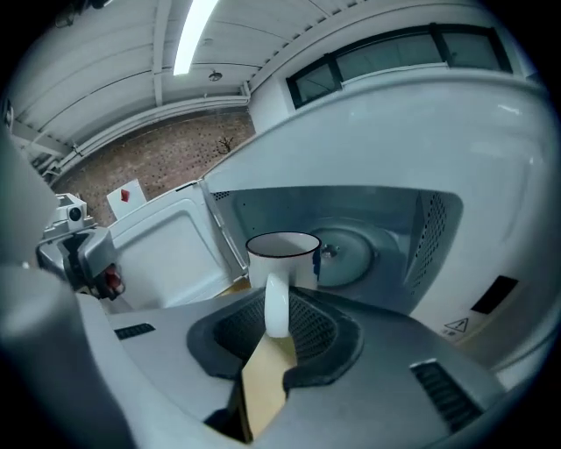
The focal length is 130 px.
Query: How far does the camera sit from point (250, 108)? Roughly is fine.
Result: 8 feet
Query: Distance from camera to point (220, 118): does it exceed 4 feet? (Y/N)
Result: Y
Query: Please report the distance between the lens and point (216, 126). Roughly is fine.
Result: 8 feet
